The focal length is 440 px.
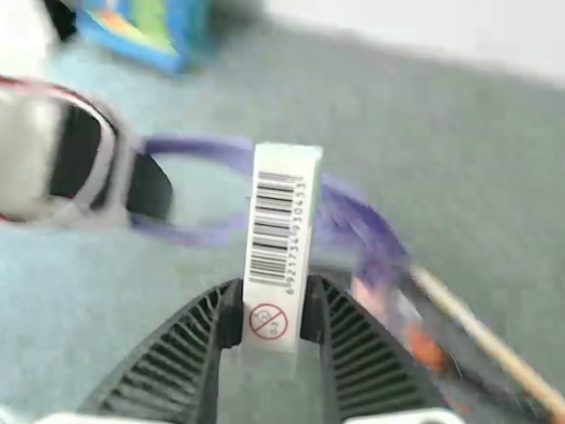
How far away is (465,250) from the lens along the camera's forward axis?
0.345 meters

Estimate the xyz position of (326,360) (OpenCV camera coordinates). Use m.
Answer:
(0.010, 0.033, 0.097)

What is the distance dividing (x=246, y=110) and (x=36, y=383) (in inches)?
13.38

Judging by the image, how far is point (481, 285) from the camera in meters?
0.325

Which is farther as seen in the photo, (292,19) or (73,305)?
(292,19)

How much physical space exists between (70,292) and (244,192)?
0.598 feet

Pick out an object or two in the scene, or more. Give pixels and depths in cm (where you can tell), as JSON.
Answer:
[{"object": "orange pen", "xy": [426, 351], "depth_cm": 29.6}, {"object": "pouch", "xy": [354, 217]}, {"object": "eraser", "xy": [282, 236], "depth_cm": 11.8}, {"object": "pencil", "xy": [503, 356], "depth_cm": 28.8}]

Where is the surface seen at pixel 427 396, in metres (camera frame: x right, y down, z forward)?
(0.027, 0.035, 0.083)

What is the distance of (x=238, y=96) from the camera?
532 millimetres

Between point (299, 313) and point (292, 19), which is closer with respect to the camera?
point (299, 313)

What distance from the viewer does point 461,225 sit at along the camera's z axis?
1.177 ft

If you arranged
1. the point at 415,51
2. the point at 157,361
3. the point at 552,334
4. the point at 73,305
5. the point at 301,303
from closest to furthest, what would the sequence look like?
1. the point at 157,361
2. the point at 301,303
3. the point at 552,334
4. the point at 73,305
5. the point at 415,51

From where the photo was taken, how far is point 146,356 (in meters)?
0.094

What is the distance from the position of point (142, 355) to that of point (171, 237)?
335 millimetres

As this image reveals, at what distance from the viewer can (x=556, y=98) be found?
1.373 ft

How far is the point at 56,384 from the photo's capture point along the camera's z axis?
0.334 m

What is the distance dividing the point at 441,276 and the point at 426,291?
0.019m

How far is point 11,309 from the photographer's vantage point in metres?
0.388
